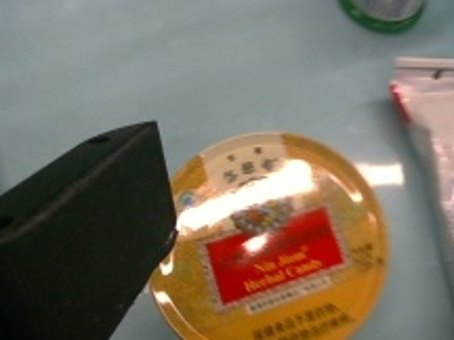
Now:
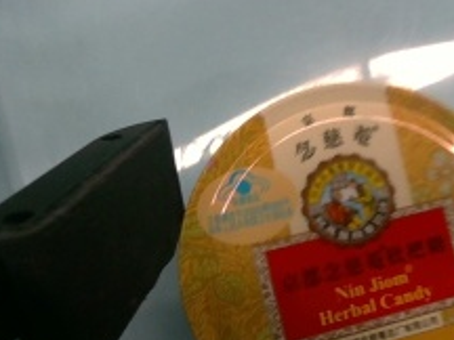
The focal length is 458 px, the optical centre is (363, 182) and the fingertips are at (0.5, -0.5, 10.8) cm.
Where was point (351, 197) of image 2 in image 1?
[263, 205]
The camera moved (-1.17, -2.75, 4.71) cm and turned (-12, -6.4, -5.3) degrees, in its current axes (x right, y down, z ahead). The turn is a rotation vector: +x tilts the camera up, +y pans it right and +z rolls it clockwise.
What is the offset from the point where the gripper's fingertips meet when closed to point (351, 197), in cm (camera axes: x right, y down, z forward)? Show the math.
In image 1: (263, 205)
Lens distortion: small
Corrected for the turn = (263, 205) rotated by (12, 6.4, 5.3) degrees = (317, 102)
Parallax in y = 102 - 197 = -95 px
Pixels from centre = 102 - 182 = -80 px
Depth = (focal length × move down - pixels from centre × move ahead) / parallax = (458 × (-2.75) - (-80) × 4.71) / (-95) = (-1259.5 - (-376.8)) / (-95) = -882.7 / (-95) = 9.3 cm
Right of the camera = (x - centre x) × depth / focal length = (351 - 363) × 9.3 / 458 = -0.2 cm
Down from the camera = (y - centre y) × depth / focal length = (197 - 182) × 9.3 / 458 = 0.3 cm
From the fingertips = (right, down, depth) - fingertips = (-0.2, 0.3, 9.3) - (0.5, -0.5, 10.8) = (-0.7, 0.8, -1.5) cm
If I closed now, would that point be between the fingertips? yes
